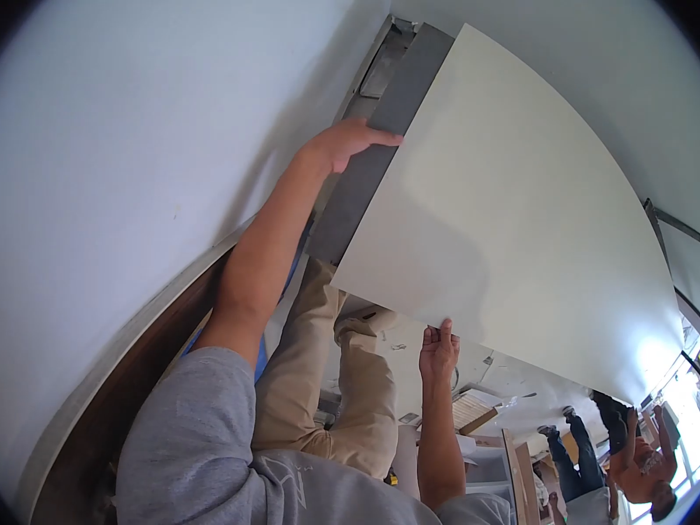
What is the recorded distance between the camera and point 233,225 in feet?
1.103

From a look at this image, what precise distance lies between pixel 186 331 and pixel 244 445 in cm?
13.9

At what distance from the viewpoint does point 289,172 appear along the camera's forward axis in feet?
1.032

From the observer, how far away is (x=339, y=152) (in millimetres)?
332

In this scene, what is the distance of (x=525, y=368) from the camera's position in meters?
1.172

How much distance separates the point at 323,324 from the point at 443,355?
260 millimetres

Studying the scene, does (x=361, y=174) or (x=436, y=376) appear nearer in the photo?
(x=361, y=174)

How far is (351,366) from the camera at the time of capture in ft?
2.403

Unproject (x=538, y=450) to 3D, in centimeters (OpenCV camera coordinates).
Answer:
(167.9, 163.2, 148.3)

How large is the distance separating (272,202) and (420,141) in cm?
21.9

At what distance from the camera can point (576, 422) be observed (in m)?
1.158

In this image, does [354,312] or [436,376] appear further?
[354,312]

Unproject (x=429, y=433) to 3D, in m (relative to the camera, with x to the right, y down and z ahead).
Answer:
(0.139, 0.297, 0.385)

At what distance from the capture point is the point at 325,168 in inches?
13.35

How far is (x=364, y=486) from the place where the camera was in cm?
22.6

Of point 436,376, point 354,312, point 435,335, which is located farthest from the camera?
point 354,312

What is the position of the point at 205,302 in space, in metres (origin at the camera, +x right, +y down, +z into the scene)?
(-0.162, 0.043, 0.267)

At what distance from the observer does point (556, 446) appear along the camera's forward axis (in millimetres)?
1139

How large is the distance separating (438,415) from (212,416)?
38.6 cm

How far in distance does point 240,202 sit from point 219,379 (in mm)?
237

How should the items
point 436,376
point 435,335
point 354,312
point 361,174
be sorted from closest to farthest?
point 361,174 < point 436,376 < point 435,335 < point 354,312

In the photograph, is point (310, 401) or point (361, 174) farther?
point (310, 401)

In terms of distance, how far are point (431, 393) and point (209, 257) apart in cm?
42.7
